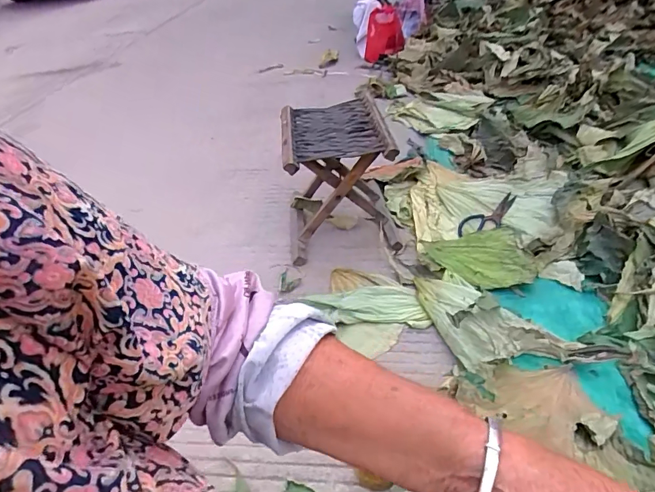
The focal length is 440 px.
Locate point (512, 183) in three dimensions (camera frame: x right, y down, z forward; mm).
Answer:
(499, -168, 1181)

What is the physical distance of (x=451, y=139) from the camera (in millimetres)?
1537

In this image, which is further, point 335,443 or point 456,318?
point 456,318

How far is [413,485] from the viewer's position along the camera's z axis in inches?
10.56

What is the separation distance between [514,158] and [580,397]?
0.77 meters

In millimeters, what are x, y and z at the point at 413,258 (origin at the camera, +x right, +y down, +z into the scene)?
(212, 31, 1089)

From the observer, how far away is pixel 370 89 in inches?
78.51

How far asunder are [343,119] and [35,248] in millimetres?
990

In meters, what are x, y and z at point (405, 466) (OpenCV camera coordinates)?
(0.047, 0.132, 0.266)

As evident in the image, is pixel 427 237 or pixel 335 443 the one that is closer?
pixel 335 443

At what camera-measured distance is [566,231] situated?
1.05 m

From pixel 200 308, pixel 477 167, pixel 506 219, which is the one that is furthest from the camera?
pixel 477 167

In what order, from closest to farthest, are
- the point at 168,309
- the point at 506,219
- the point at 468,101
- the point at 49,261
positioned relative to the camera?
1. the point at 49,261
2. the point at 168,309
3. the point at 506,219
4. the point at 468,101

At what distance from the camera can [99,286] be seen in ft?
0.55

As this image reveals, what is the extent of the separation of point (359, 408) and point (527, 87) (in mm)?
1821

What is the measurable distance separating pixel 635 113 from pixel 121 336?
55.67 inches

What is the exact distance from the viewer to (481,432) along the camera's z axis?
247 mm

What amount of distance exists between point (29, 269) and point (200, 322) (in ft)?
0.42

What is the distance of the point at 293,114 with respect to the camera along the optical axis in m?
1.14

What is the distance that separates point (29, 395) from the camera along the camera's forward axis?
158 millimetres

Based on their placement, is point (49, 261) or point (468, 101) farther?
point (468, 101)

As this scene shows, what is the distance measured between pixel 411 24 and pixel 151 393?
2716 millimetres

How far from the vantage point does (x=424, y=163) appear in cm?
137.4
